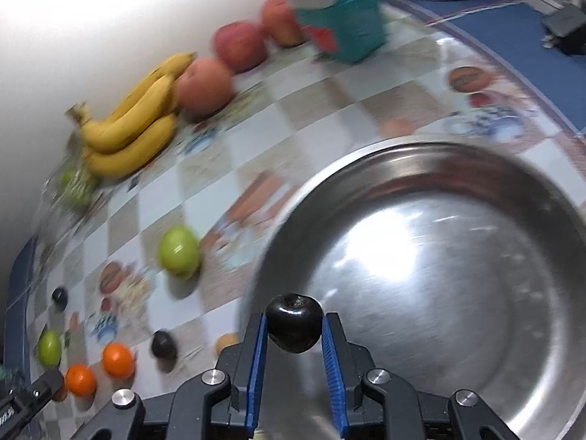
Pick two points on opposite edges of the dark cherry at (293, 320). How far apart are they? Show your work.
Physical span: about 2.7 cm
Edge pixels: (290, 352), (296, 293)
Span in the image = sqrt((296 - 290)^2 + (352 - 293)^2) = 59 px
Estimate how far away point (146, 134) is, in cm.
33.1
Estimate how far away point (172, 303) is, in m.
0.254
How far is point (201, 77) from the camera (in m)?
0.291
